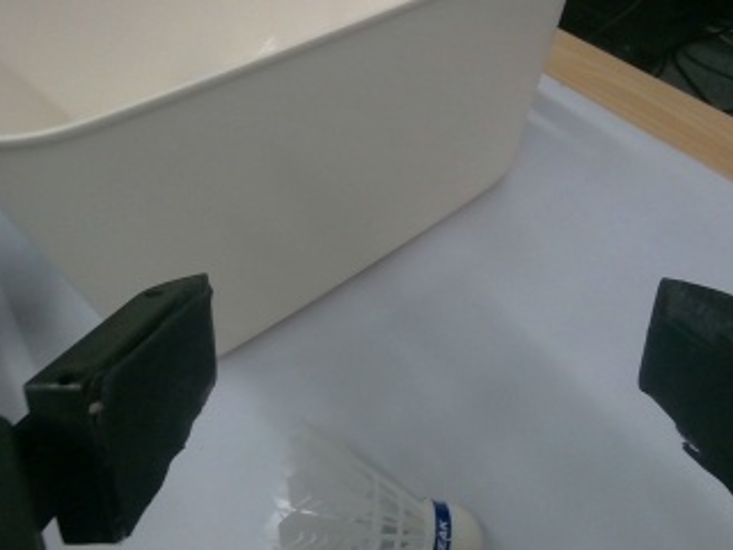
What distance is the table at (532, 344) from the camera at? 24.7 cm or so.
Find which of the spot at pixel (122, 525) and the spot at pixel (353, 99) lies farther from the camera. The spot at pixel (353, 99).
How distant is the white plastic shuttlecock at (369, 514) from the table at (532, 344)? It's about 12.3 cm.
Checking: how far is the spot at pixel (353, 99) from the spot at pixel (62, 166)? Just about 9.0 cm.
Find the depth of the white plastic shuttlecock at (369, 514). Estimated at 16.7 cm.
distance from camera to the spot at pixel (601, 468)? Somewhere near 21.2 cm.
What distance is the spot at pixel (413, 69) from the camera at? Somewhere near 17.8 cm.
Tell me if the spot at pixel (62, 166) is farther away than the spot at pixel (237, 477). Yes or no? no
